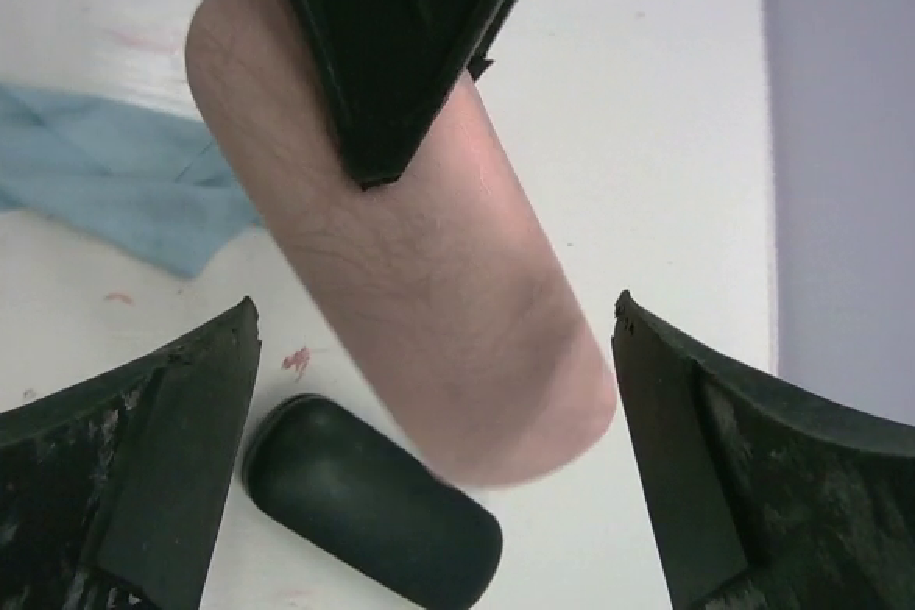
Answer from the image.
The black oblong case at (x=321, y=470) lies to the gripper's left.
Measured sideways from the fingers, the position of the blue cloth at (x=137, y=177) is 5.7 inches to the left.
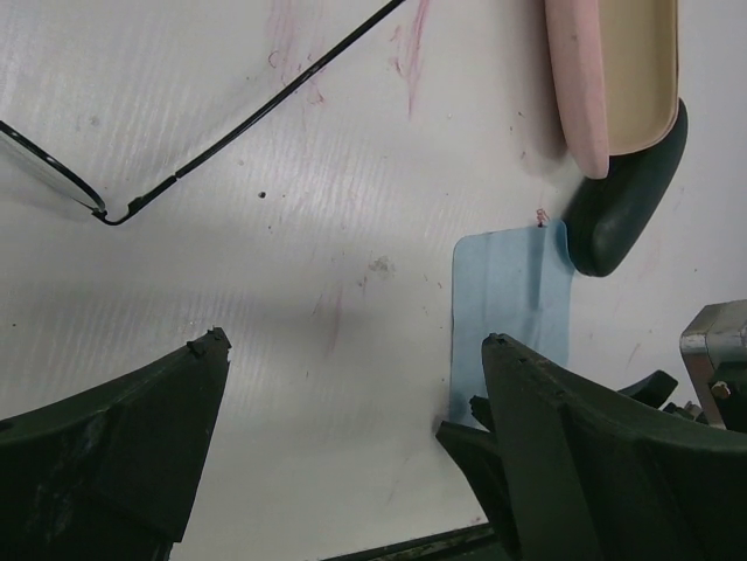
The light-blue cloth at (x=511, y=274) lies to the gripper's right.
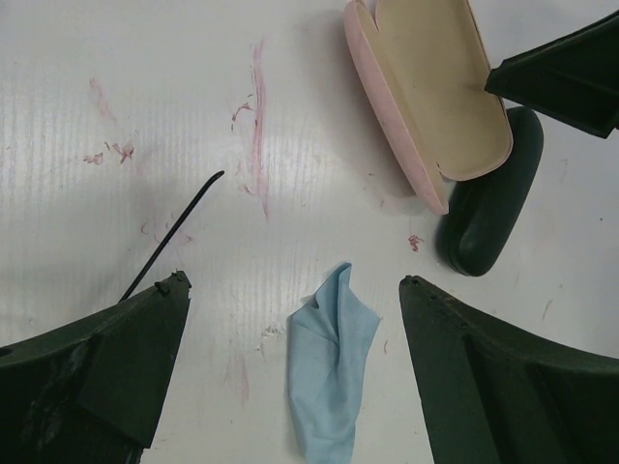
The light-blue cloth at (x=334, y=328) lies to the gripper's right.
